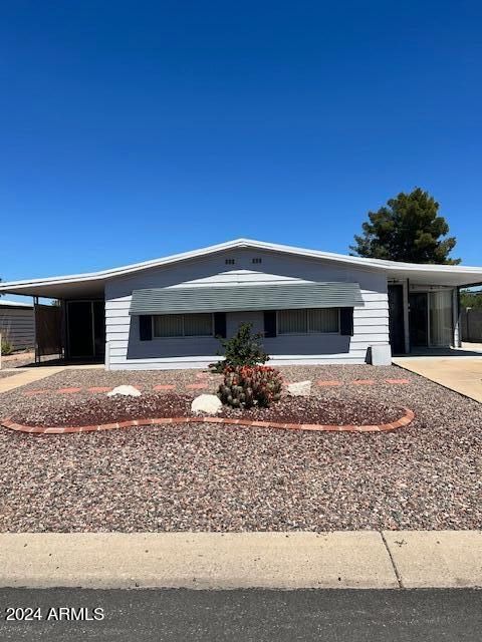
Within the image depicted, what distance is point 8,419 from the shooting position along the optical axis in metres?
7.39

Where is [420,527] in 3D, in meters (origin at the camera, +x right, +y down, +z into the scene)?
(1.36, 1.56, 4.01)

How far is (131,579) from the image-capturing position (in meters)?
3.32

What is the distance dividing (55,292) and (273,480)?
1476 cm

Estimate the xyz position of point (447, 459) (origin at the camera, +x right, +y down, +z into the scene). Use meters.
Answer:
(2.15, 1.45, 5.52)

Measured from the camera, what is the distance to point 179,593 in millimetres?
3195

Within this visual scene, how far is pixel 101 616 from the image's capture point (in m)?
2.96

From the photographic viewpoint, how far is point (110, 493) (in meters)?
4.70

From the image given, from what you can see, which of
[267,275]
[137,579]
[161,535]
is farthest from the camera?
[267,275]

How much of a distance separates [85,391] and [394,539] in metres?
7.99

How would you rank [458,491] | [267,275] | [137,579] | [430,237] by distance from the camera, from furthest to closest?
[430,237] → [267,275] → [458,491] → [137,579]

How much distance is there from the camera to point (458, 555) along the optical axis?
140 inches

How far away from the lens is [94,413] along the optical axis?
24.1ft

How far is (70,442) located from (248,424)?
2121mm

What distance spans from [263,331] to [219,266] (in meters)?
2.32

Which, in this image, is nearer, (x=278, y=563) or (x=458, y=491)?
(x=278, y=563)

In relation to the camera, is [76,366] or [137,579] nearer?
[137,579]

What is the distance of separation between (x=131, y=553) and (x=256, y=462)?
6.43 feet

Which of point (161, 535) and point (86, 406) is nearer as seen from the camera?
point (161, 535)

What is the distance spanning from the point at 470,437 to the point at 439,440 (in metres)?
0.47

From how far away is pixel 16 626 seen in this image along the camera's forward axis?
113 inches

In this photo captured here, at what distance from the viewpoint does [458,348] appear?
1977cm

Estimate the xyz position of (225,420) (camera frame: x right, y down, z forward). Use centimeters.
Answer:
(-20, 127, 672)
